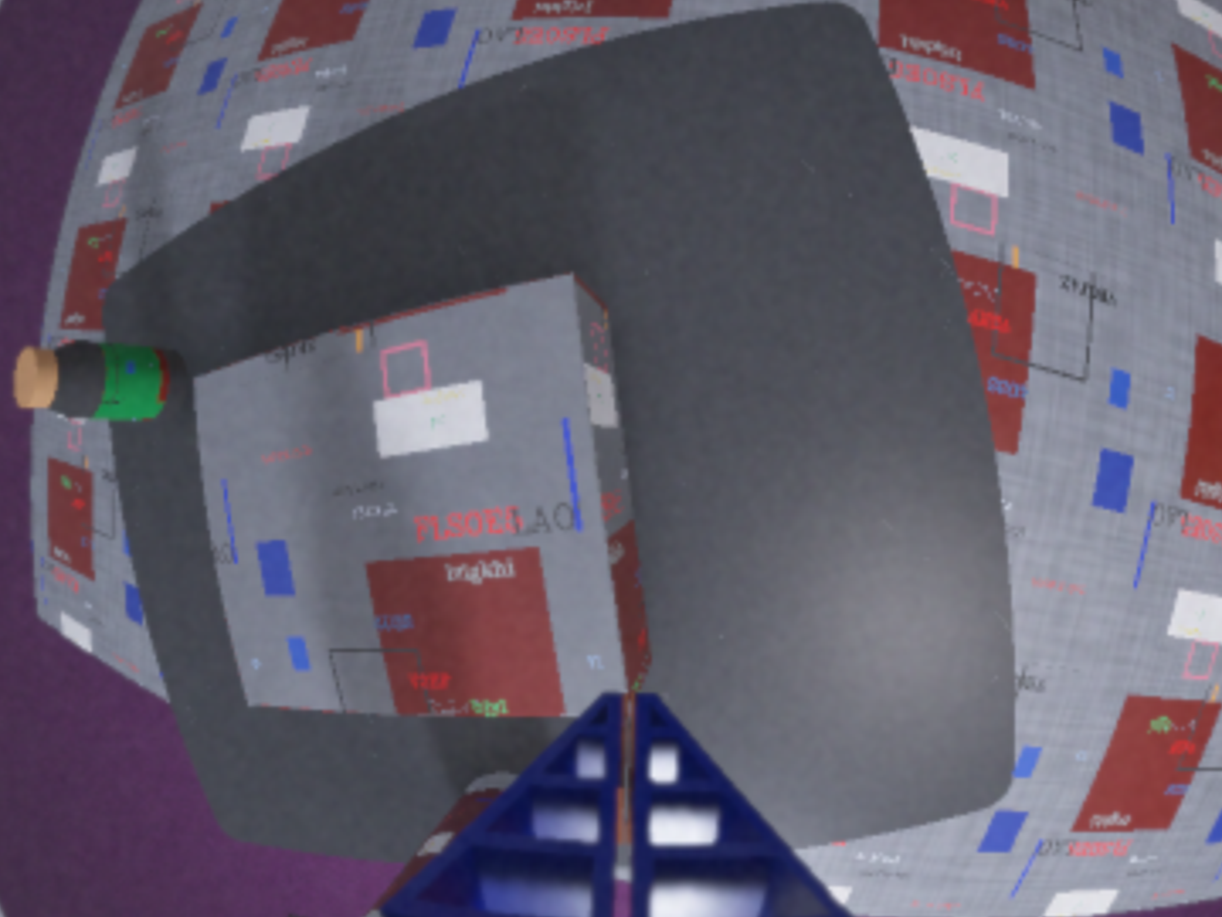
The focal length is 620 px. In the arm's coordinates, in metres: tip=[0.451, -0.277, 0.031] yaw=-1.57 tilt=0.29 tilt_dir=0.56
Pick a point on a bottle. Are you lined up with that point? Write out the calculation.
Bottle: pixel (103, 382)
Going straight down, the gripper lands at: (676, 597)
Offset right in the image ≈ -0.285 m
Offset up in the image ≈ 0.091 m
Image right, in the arm's axes = (cos(yaw), sin(yaw)) = (cos(-1.57), sin(-1.57)) = (0.001, -1.000)
Image up, in the arm's axes = (-sin(yaw), cos(yaw)) = (1.000, 0.001)
Move = offset right × image right + offset up × image up = -0.285 × (0.001, -1.000) + 0.091 × (1.000, 0.001) = (0.091, 0.285) m
New position = tip + move = (0.451, -0.277) + (0.091, 0.285) = (0.542, 0.008) m
Length of the move = √(0.091² + 0.285²) = 0.299 m
Lined up (within 0.02 m)? 0.299 ≥ 0.02, so no
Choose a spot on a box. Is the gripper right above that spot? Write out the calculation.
Box: pixel (429, 511)
Going straight down, the gripper lands at: (676, 597)
Offset right in the image ≈ -0.083 m
Offset up in the image ≈ 0.037 m
Image right, in the arm's axes = (cos(yaw), sin(yaw)) = (cos(-1.57), sin(-1.57)) = (0.001, -1.000)
Image up, in the arm's axes = (-sin(yaw), cos(yaw)) = (1.000, 0.001)
Move = offset right × image right + offset up × image up = -0.083 × (0.001, -1.000) + 0.037 × (1.000, 0.001) = (0.037, 0.083) m
New position = tip + move = (0.451, -0.277) + (0.037, 0.083) = (0.488, -0.194) m
Length of the move = √(0.037² + 0.083²) = 0.091 m
Lined up (within 0.02 m)? 0.091 ≥ 0.02, so no
